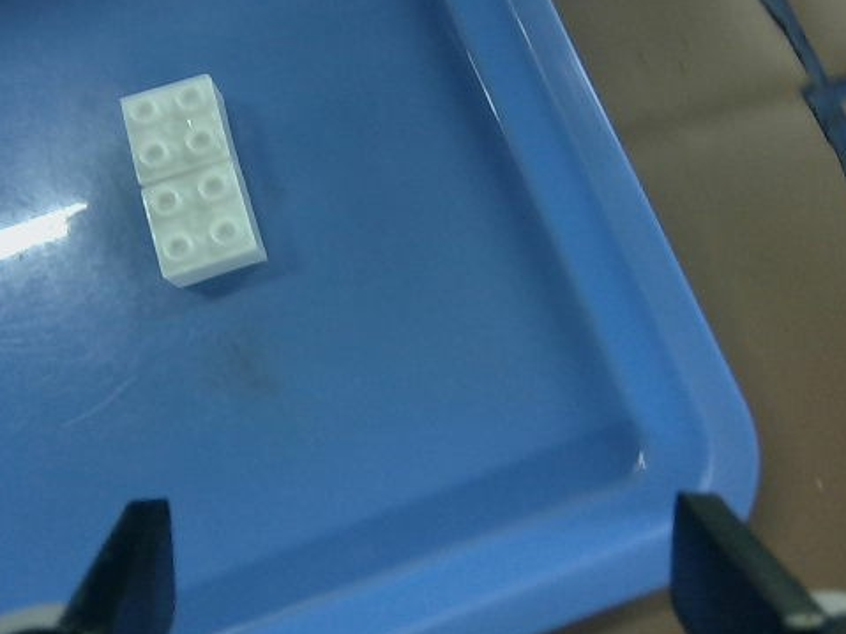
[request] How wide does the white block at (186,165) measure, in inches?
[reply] Measured across, the white block at (186,165) comes to 1.3 inches.
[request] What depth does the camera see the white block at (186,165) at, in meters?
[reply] In this image, the depth of the white block at (186,165) is roughly 0.270 meters.
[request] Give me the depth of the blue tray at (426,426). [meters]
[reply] The distance from the camera to the blue tray at (426,426) is 0.263 meters.
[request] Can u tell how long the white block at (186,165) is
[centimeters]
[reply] A ruler laid along the white block at (186,165) would read about 6.6 centimeters.
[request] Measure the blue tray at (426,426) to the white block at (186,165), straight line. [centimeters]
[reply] The vector from the blue tray at (426,426) to the white block at (186,165) has a length of 11.5 centimeters.
